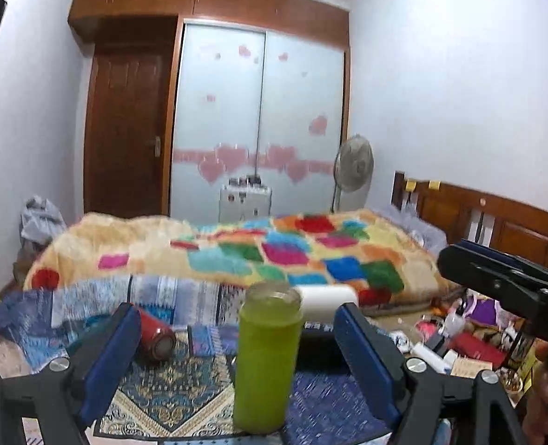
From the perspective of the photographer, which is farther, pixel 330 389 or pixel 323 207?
pixel 323 207

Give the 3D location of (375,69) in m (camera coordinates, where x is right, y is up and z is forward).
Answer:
(0.864, 1.243, 2.006)

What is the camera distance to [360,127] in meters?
2.298

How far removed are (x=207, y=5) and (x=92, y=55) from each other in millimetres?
1335

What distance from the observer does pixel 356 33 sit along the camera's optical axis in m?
2.170

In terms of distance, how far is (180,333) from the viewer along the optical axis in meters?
0.456

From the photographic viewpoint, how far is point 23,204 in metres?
1.345

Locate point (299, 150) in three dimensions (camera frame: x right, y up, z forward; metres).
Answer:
(0.224, 0.621, 2.409)

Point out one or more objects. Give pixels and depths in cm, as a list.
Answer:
- red cup (157, 335): 36.0 cm
- green cup (266, 358): 24.3 cm
- colourful blanket (285, 256): 98.7 cm
- white cup (324, 300): 48.9 cm
- patterned blue cloth (336, 419): 29.5 cm

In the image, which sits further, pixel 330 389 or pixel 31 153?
pixel 31 153

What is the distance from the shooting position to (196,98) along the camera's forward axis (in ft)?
6.809

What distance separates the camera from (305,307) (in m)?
0.477

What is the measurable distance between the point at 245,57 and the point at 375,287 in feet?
6.779

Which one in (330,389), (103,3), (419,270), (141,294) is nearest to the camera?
(330,389)

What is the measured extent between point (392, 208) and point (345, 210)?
2.998ft

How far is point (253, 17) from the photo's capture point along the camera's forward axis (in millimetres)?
1991

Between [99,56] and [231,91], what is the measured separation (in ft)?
5.115

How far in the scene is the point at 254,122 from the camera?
7.388ft
